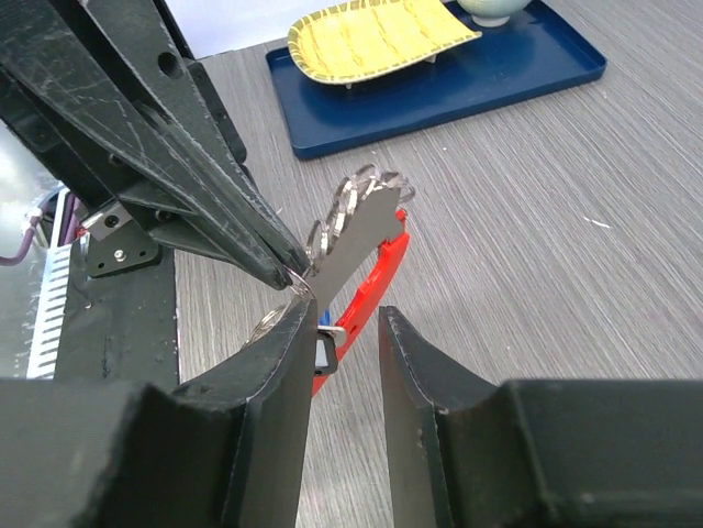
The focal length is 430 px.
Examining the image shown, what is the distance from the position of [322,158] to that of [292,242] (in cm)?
32.0

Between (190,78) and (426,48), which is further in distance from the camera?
(426,48)

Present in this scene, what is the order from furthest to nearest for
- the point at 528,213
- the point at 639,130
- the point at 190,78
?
the point at 639,130, the point at 528,213, the point at 190,78

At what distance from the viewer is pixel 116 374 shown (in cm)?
34.3

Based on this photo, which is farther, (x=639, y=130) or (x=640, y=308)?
(x=639, y=130)

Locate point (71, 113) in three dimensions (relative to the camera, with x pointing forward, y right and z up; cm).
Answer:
(13.2, -8.7, 4.6)

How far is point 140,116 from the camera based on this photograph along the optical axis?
14.0cm

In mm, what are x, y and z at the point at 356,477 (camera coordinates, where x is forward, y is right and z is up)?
(284, 2, -142)

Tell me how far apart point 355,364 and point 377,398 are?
31 millimetres

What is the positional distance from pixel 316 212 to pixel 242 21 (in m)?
0.382

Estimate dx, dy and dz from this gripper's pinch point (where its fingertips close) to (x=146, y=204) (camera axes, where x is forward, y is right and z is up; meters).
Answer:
(0.017, -0.077, 0.041)

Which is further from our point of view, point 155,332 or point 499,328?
point 155,332

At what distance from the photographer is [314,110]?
1.610 ft

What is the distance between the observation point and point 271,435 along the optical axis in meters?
0.072

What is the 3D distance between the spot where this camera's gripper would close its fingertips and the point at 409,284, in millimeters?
216

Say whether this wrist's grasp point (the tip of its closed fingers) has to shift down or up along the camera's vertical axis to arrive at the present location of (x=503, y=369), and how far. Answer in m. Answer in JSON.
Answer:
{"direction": "down", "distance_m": 0.059}

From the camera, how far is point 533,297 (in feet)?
1.117

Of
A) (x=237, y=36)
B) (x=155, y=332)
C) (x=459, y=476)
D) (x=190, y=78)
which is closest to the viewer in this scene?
(x=459, y=476)

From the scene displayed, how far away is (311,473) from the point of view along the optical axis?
28.8cm

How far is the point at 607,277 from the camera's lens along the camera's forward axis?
342 millimetres

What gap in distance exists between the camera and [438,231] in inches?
15.15

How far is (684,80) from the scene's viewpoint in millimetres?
456

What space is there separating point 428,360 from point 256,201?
0.274 ft

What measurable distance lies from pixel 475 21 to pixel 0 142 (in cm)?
61.6

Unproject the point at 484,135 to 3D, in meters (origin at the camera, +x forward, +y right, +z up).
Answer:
(0.445, 0.137, 0.132)

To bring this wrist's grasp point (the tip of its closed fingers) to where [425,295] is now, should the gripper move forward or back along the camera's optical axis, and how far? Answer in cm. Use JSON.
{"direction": "forward", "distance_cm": 20.3}

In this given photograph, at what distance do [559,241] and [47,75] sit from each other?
36.0cm
